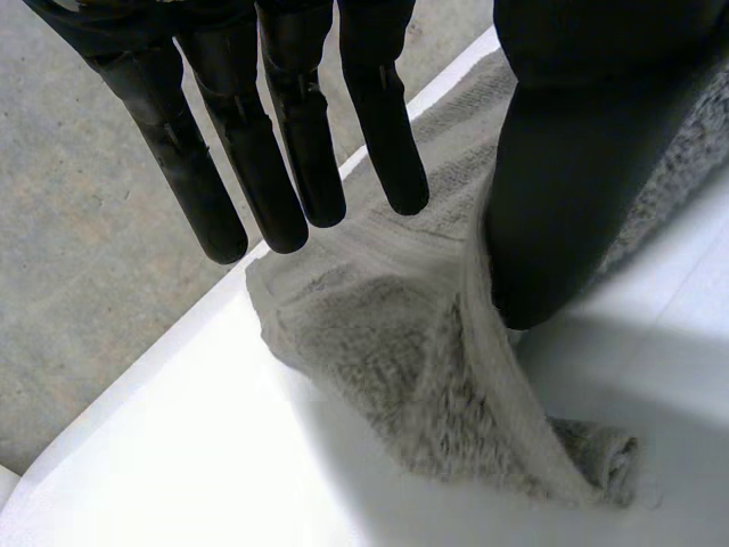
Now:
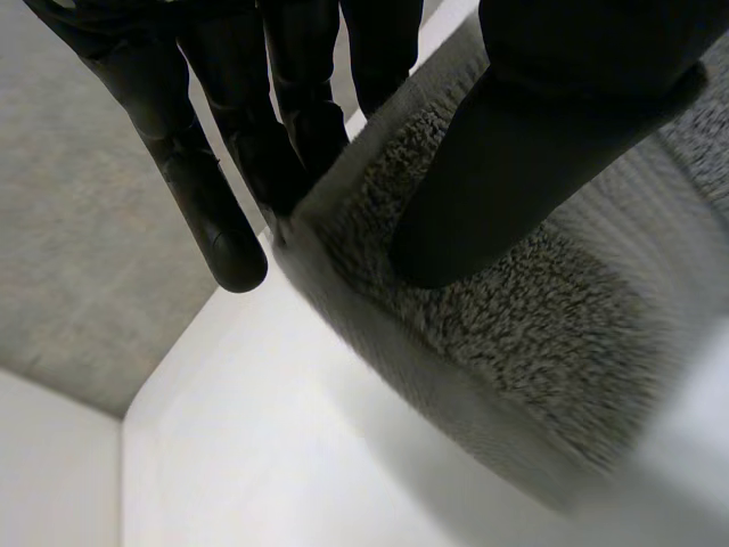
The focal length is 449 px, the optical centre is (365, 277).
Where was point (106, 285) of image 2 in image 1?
[37, 302]
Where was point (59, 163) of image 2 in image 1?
[7, 152]
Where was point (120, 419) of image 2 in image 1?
[18, 476]
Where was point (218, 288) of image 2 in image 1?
[175, 324]
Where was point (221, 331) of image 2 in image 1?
[157, 374]
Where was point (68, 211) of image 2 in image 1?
[7, 208]
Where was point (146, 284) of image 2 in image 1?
[87, 307]
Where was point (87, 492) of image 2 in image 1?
out of view
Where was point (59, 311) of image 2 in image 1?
out of view
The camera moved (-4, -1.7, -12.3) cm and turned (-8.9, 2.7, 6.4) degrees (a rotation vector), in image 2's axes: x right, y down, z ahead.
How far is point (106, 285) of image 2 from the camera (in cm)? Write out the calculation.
Same point in image 1: (37, 302)
Lens distortion: small
With the camera's turn undone = (37, 302) rotated by (8.9, -2.7, -6.4) degrees = (6, 271)
Parallax in x = 6 - 106 = -100 px
Pixels from centre = 6 - 365 = -359 px
Depth = (focal length * move right - pixels from centre * move ahead) / parallax = (449 * (-4) - (-359) * (-12.3)) / (-100) = (-1796 - 4415.7) / (-100) = -6211.7 / (-100) = 62.1 cm
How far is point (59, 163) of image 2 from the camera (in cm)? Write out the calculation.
Same point in image 1: (7, 152)
Lens distortion: small
With the camera's turn undone = (7, 152) rotated by (8.9, -2.7, -6.4) degrees = (-66, 113)
Parallax in x = -66 - 59 = -125 px
Pixels from centre = -66 - 365 = -431 px
Depth = (focal length * move right - pixels from centre * move ahead) / parallax = (449 * (-4) - (-431) * (-12.3)) / (-125) = (-1796 - 5301.3) / (-125) = -7097.3 / (-125) = 56.8 cm
